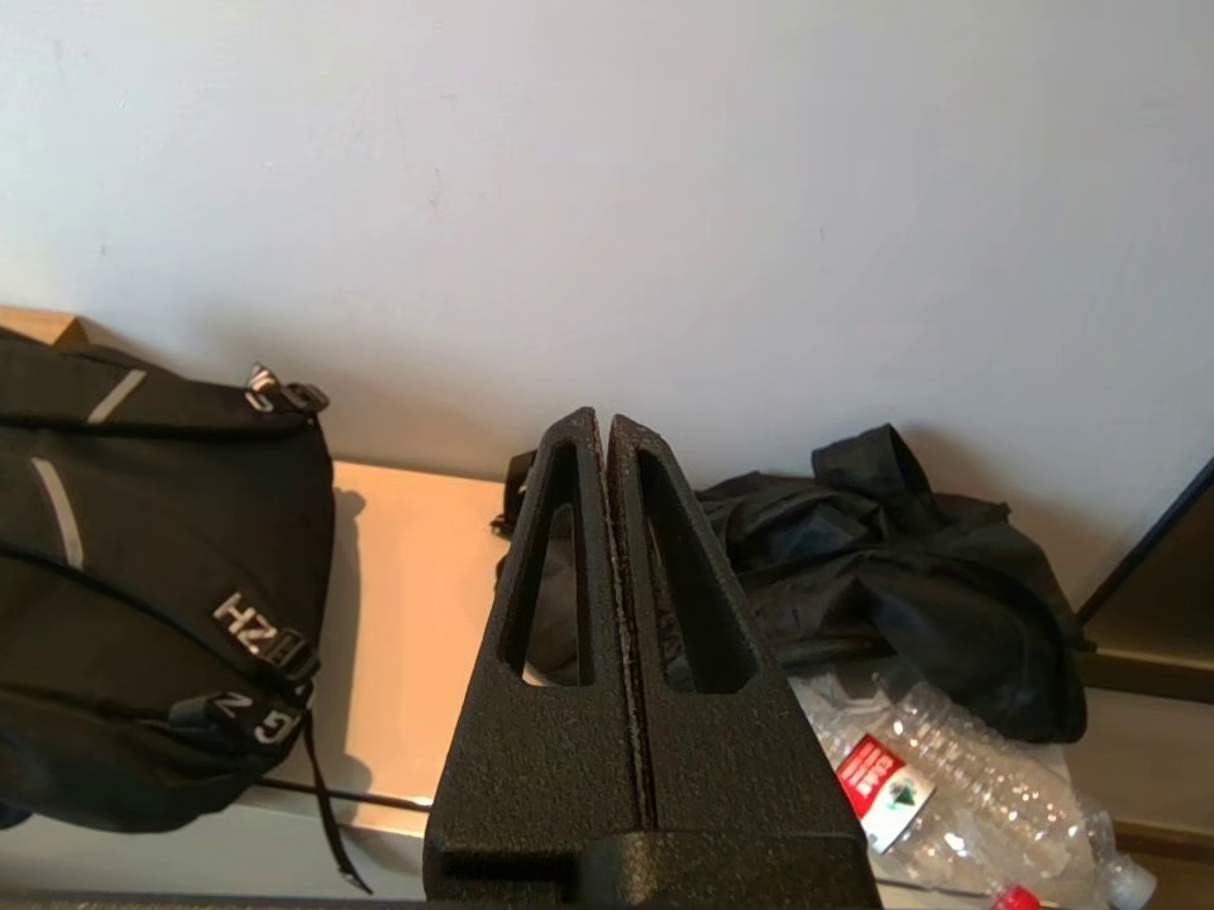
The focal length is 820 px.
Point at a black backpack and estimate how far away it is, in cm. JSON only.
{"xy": [32, 516], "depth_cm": 49.1}
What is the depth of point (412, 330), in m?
0.731
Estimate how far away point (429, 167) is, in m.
0.614
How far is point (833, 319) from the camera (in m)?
0.655
